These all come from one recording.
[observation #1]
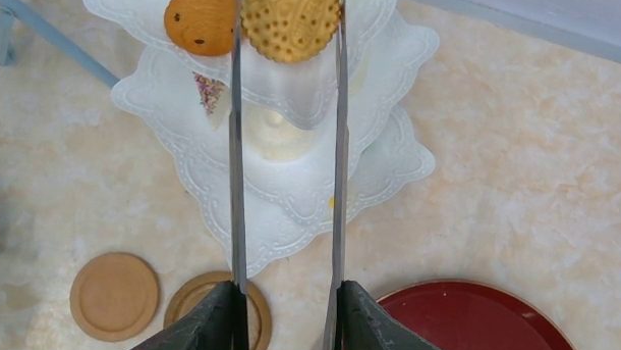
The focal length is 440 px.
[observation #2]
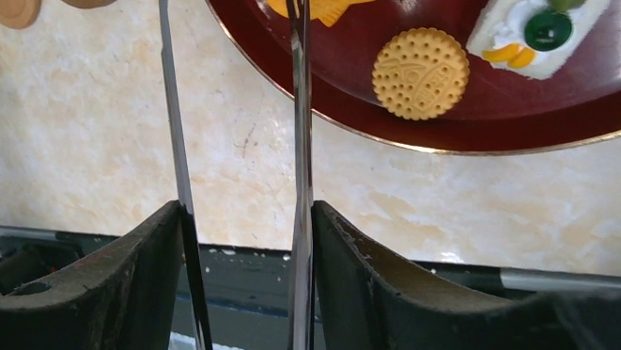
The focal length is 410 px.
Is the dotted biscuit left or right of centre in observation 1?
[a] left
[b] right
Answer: a
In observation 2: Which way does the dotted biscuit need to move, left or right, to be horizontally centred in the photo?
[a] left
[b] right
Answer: a
